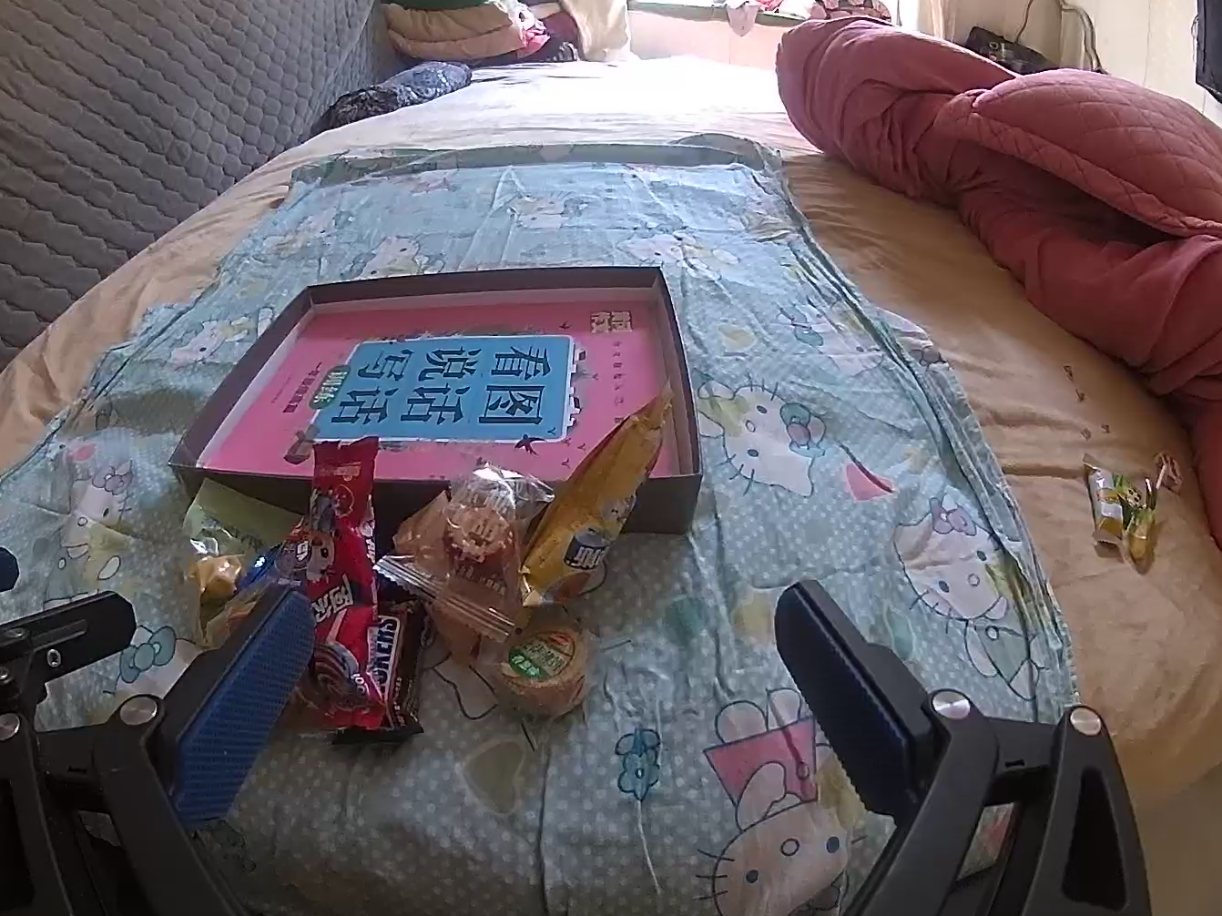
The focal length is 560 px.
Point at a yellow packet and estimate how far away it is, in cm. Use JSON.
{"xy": [600, 501], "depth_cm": 22.4}
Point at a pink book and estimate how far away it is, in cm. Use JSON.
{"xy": [463, 382], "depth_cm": 36.6}
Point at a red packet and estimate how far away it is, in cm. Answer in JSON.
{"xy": [345, 564], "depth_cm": 20.4}
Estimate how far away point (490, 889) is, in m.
0.15
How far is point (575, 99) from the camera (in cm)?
106.1
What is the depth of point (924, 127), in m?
0.55
